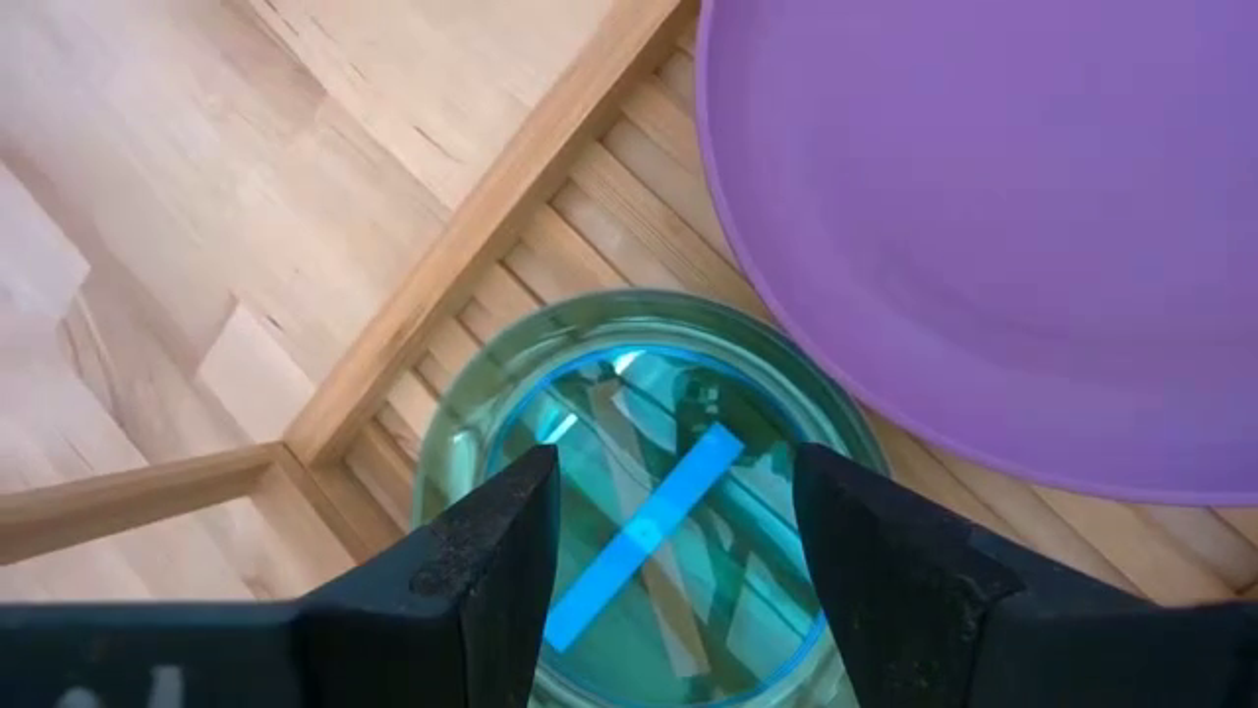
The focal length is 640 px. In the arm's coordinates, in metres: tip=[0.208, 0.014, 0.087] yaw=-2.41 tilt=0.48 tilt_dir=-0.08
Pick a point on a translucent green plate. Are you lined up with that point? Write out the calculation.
Translucent green plate: at (457, 402)
Spot straight below the gripper: (754, 418)
Offset right in the image ≈ -0.099 m
Offset up in the image ≈ 0.002 m
Image right, in the arm's axes = (cos(yaw), sin(yaw)) = (cos(-2.41), sin(-2.41)) = (-0.744, -0.668)
Image up, in the arm's axes = (-sin(yaw), cos(yaw)) = (0.668, -0.744)
Move = offset right × image right + offset up × image up = -0.099 × (-0.744, -0.668) + 0.002 × (0.668, -0.744) = (0.075, 0.065) m
New position = tip + move = (0.208, 0.014) + (0.075, 0.065) = (0.283, 0.079) m
Distance to move = √(0.075² + 0.065²) = 0.099 m
Lined up (within 0.02 m)? 0.099 ≥ 0.02, so no
